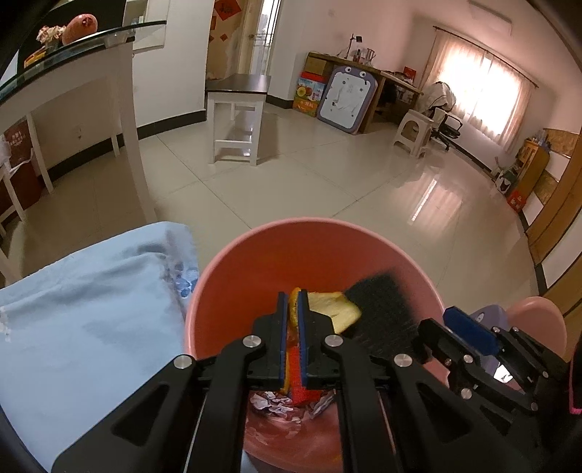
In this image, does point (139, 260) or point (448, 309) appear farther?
point (139, 260)

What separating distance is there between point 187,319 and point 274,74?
9.047ft

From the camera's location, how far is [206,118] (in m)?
1.64

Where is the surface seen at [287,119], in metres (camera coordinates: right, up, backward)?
(-0.041, 1.149, -1.929)

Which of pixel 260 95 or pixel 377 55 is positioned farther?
pixel 377 55

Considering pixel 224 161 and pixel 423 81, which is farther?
pixel 423 81

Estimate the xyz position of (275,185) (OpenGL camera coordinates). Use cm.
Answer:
(-8.4, 28.1, -113.5)

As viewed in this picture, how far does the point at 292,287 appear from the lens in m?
0.24

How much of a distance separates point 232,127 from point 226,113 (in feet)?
1.31

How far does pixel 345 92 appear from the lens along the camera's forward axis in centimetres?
182.7

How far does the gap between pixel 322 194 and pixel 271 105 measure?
1749 millimetres

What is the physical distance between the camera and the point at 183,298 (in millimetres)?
173

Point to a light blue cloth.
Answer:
[83,309]

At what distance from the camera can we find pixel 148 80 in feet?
3.44

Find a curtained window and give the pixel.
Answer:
(483, 98)

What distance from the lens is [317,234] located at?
223mm

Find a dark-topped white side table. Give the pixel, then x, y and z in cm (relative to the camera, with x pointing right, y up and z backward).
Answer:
[236,116], at (-49.8, 111.0, -175.0)

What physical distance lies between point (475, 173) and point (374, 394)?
412.6cm

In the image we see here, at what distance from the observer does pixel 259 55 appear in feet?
7.11

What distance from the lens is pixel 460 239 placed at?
3.968 ft
